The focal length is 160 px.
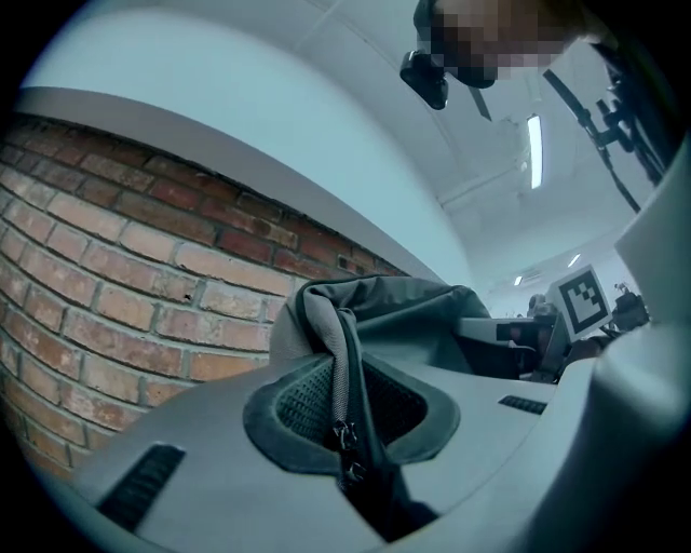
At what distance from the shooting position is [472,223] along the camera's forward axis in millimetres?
2640

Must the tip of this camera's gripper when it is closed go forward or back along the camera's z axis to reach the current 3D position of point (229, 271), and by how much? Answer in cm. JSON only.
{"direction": "forward", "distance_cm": 15.6}

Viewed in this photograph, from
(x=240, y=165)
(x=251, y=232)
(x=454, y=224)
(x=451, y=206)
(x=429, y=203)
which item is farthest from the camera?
(x=454, y=224)

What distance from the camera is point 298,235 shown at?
1.317 ft

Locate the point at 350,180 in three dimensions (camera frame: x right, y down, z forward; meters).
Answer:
(0.010, -0.246, 0.396)

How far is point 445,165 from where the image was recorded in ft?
5.617

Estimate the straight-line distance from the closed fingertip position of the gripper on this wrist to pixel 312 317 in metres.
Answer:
0.040

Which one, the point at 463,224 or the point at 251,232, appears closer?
the point at 251,232

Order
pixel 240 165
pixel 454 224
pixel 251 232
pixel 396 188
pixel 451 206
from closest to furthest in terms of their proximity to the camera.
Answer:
pixel 240 165
pixel 251 232
pixel 396 188
pixel 451 206
pixel 454 224

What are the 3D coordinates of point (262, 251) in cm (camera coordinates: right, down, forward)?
(-17.8, -5.0, 32.5)

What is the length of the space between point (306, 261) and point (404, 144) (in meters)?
1.981

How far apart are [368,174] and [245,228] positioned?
0.431 meters

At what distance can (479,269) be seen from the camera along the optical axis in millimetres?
2794

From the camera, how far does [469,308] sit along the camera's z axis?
17.9 centimetres

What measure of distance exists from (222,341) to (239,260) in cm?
15.1

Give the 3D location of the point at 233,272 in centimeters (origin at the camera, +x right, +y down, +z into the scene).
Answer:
(-21.0, -0.3, 27.1)

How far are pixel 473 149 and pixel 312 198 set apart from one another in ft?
8.365

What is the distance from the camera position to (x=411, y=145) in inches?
59.89

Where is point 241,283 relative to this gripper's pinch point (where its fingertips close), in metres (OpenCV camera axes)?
(-0.205, -0.037, 0.166)

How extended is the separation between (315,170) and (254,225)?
17.8cm

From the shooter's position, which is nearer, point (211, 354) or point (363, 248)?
point (211, 354)

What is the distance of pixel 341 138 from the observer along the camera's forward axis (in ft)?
1.566

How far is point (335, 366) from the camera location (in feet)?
0.320

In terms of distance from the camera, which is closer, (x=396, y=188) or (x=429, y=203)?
(x=396, y=188)

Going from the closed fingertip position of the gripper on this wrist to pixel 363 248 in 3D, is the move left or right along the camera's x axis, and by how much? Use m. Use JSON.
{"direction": "right", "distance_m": 0.052}

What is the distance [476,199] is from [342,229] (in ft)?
9.800

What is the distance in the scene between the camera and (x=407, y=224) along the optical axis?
60.3 cm
